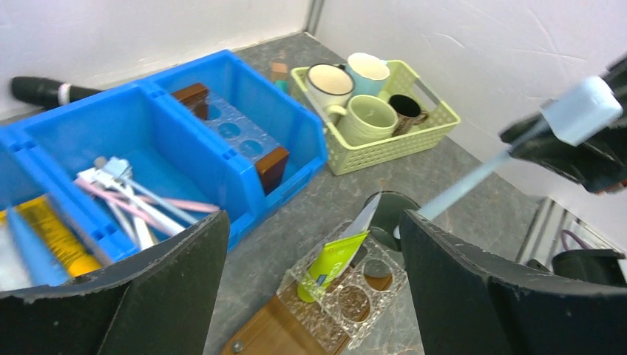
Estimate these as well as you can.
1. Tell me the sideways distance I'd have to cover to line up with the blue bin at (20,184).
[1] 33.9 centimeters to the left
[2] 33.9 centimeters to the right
[1] 33.9 centimeters to the left
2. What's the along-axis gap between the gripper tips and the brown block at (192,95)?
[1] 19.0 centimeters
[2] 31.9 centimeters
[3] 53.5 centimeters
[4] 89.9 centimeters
[2] 31.9 centimeters
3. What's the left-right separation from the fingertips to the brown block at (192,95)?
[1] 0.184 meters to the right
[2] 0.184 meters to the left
[2] 0.184 meters to the left
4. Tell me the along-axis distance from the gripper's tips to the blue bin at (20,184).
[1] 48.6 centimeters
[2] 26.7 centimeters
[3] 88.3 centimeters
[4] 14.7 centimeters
[4] 14.7 centimeters
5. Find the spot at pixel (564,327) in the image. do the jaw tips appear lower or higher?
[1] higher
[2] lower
[1] higher
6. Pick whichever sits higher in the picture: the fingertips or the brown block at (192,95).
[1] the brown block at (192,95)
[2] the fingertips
[1] the brown block at (192,95)
